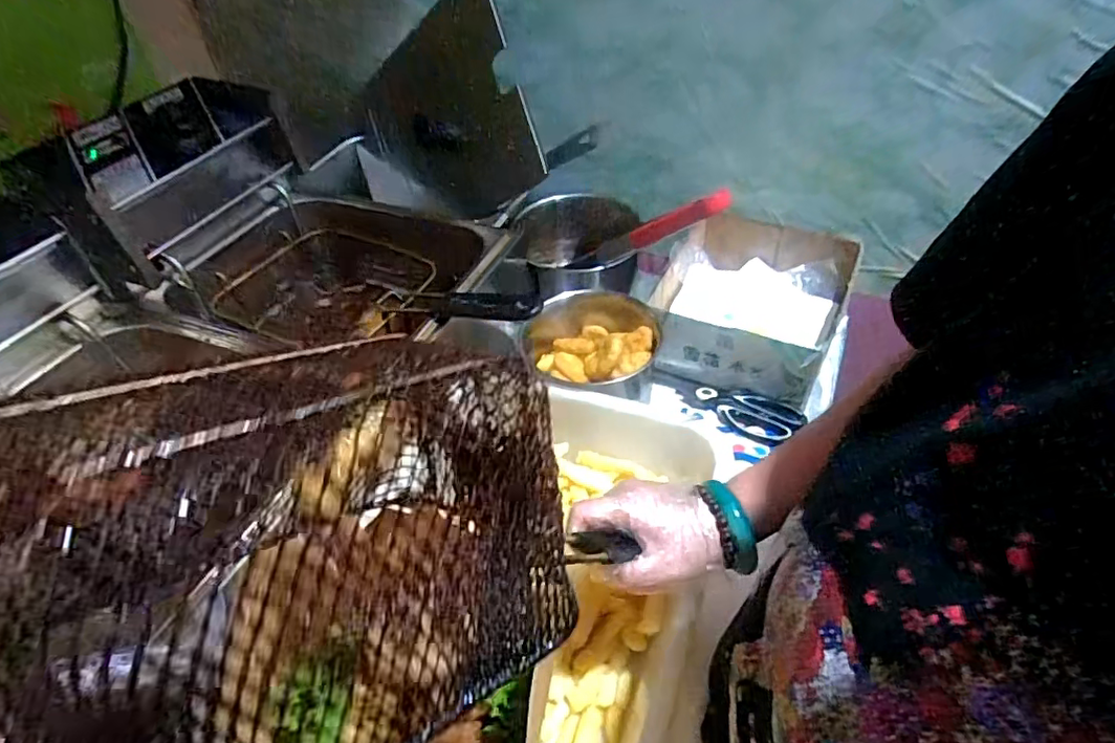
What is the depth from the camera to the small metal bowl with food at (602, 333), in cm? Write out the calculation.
Opposite edges: (523, 341), (660, 341)
Actual size across the view ~ 15.9 cm
Size in pixels = 660 - 523 = 137 px
Focal length ~ 610 px
Depth = focal length * actual size / size in pixels = 610 * 15.9 / 137 = 70.8 cm
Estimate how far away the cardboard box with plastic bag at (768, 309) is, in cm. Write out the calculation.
Opposite edges: (658, 281), (838, 327)
Actual size across the view ~ 23.7 cm
Size in pixels = sqrt((838 - 658)**2 + (327 - 281)**2) = 186 px
Depth = focal length * actual size / size in pixels = 610 * 23.7 / 186 = 77.7 cm
